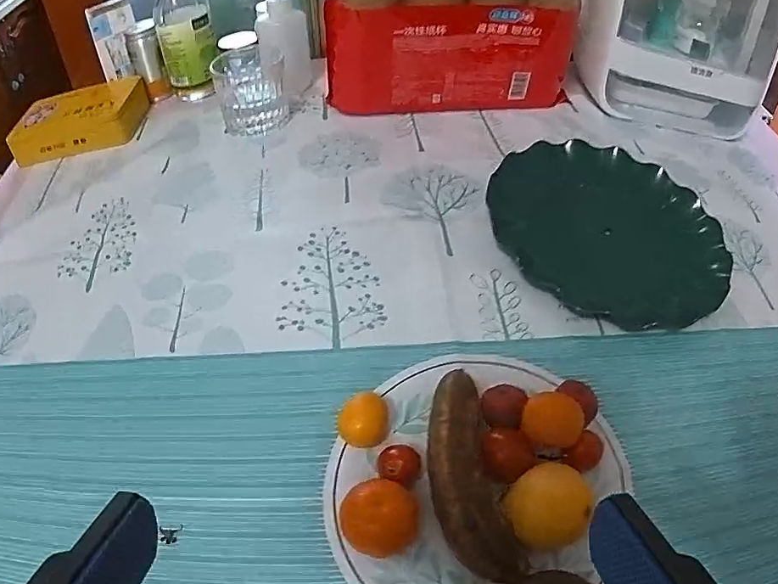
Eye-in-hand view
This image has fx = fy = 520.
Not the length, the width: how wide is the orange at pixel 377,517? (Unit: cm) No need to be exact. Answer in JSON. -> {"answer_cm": 4}
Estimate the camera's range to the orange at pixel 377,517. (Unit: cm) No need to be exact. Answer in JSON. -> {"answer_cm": 28}
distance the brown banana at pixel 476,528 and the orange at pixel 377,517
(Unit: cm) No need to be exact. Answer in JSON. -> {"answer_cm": 6}
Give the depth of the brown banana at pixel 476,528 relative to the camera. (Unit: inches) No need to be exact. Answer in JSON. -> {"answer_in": 11}
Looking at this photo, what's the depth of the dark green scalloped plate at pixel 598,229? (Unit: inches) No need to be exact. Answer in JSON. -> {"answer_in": 17}
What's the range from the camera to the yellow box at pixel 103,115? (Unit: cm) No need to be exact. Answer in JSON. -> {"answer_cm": 52}
